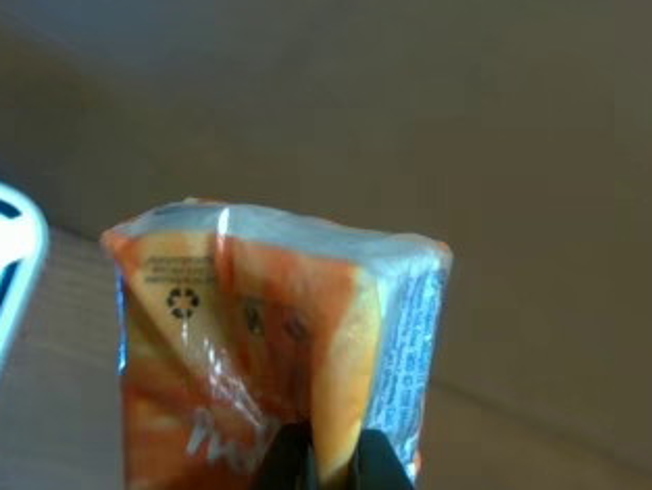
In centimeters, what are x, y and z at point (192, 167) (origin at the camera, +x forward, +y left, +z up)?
(38.6, 7.6, 4.4)

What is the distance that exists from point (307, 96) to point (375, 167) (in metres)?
0.061

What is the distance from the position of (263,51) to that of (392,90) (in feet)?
0.216

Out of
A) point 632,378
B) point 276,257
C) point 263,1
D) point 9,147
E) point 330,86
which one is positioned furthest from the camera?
point 632,378

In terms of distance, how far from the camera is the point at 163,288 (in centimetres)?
10.1

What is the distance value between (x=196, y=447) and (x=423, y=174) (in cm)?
29.0

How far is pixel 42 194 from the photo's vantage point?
1.353ft

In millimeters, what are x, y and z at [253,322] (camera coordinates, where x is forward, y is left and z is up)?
(96, 10, -11)

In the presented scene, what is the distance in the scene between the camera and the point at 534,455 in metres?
0.550

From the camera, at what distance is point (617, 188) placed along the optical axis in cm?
37.3

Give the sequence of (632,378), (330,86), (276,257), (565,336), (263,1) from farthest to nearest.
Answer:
1. (632,378)
2. (565,336)
3. (330,86)
4. (263,1)
5. (276,257)

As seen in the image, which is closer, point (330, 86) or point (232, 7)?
point (232, 7)

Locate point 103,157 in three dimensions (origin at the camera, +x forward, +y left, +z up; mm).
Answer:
(384, 126, 50)

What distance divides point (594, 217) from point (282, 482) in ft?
1.182

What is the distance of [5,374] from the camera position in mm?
354

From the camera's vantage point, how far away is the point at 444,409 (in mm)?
518

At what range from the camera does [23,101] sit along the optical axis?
353 mm

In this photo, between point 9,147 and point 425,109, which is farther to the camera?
point 9,147

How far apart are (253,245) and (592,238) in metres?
0.357

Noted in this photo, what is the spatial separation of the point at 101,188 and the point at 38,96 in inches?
2.80

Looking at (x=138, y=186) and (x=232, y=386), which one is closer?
(x=232, y=386)

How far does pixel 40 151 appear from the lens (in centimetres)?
38.2

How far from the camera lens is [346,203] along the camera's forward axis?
0.401 m
